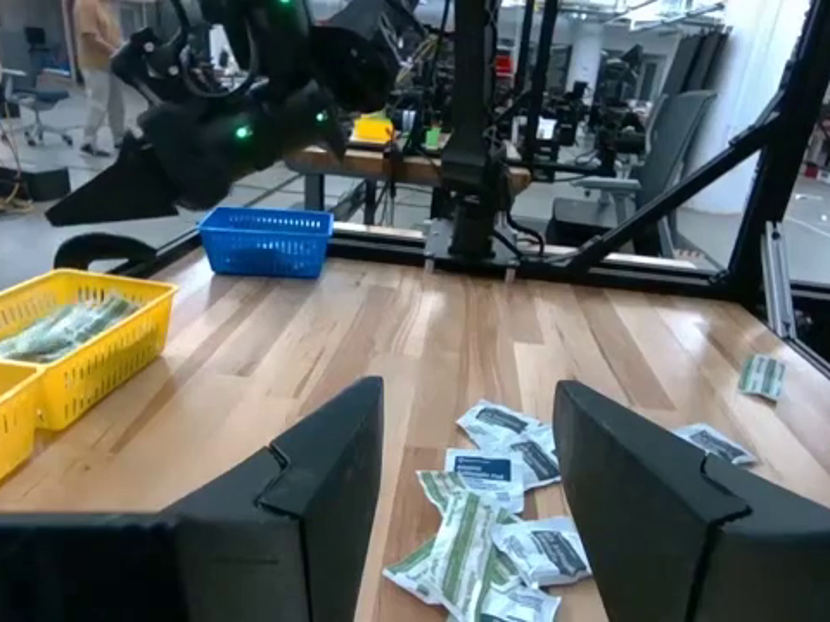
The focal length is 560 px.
How far ahead of the fingertips, along the gripper's axis, is the long green-striped strip located at <464, 536>? Give it in inches. -> ~6.1 inches
I'd like to know the vertical offset, gripper frame, from my fingers' line to the long green-striped strip located at <464, 536>. Give it in inches. -> Down 6.5 inches
